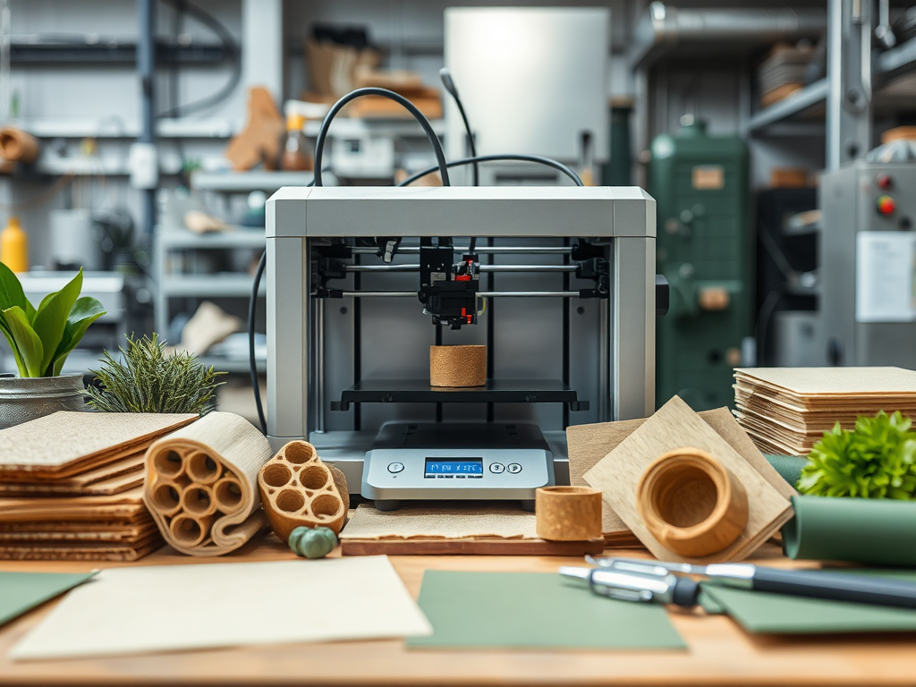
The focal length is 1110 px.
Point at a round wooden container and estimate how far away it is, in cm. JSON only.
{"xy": [691, 503], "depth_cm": 101.2}
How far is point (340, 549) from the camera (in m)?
1.007
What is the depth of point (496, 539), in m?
1.012
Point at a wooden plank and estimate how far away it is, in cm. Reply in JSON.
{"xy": [469, 547], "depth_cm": 100.8}
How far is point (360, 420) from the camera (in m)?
1.342
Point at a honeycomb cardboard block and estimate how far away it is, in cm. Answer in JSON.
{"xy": [207, 484], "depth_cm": 98.2}
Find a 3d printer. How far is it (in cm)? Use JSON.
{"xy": [453, 295], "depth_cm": 116.4}
